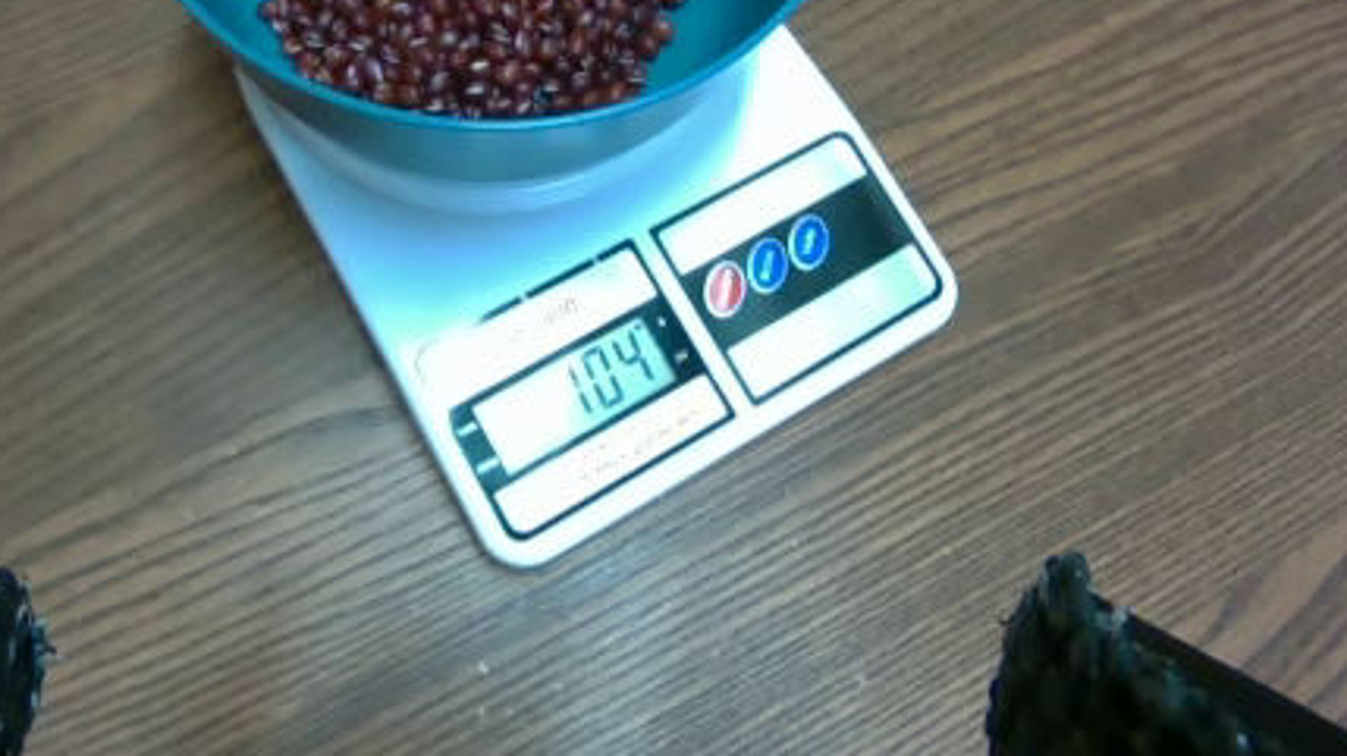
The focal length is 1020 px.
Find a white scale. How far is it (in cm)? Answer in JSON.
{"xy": [629, 308], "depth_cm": 27.4}
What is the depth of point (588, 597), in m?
0.27
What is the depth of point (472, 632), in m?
0.26
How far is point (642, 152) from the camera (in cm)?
27.5
